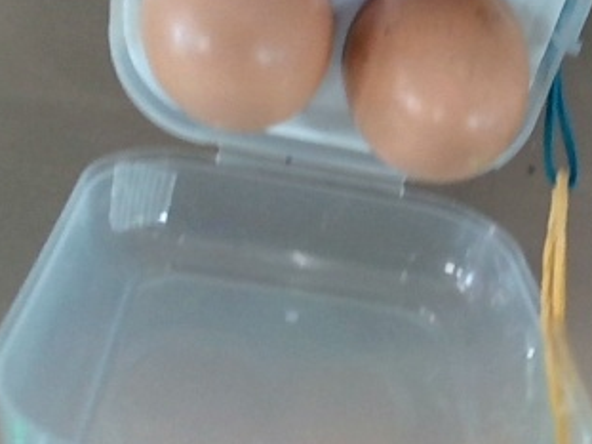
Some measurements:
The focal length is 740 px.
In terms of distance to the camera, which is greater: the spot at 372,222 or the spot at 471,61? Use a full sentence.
Of the spot at 372,222 and the spot at 471,61, the one with the larger depth is the spot at 372,222.
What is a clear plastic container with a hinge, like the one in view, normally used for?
Storing or carrying food or small items.
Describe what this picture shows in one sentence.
A clear, hinged plastic container lies open on a brownish surface, with two brown eggs in its far half and the near half empty, and blue and yellow cords at the right.
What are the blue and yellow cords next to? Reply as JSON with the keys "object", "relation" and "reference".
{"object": "blue and yellow cords", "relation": "next to", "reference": "clear plastic container"}
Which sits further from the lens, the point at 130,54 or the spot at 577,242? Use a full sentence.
Between the spot at 577,242 and the point at 130,54, the more distant from the lens is the spot at 577,242.
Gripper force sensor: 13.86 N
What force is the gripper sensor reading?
The gripper force sensor reads 13.86 N.
